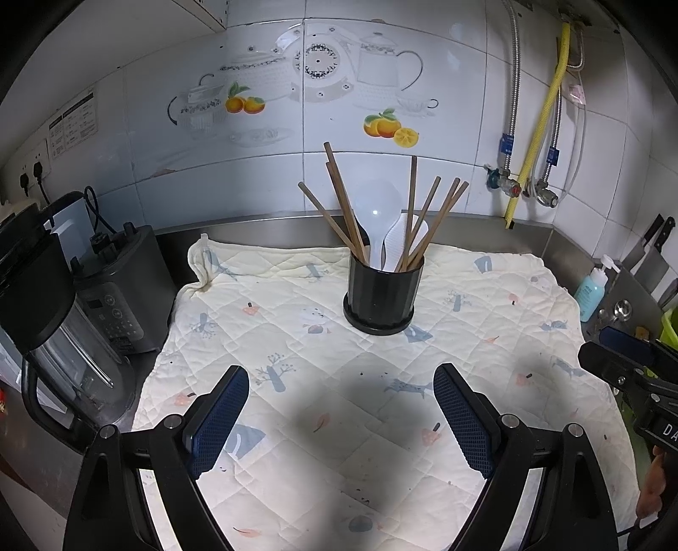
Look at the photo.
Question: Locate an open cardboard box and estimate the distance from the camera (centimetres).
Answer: not visible

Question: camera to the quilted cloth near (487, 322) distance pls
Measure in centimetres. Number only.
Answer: 39.9

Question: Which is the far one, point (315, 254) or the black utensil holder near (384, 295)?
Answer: point (315, 254)

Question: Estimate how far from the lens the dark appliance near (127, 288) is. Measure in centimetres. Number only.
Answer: 26.7

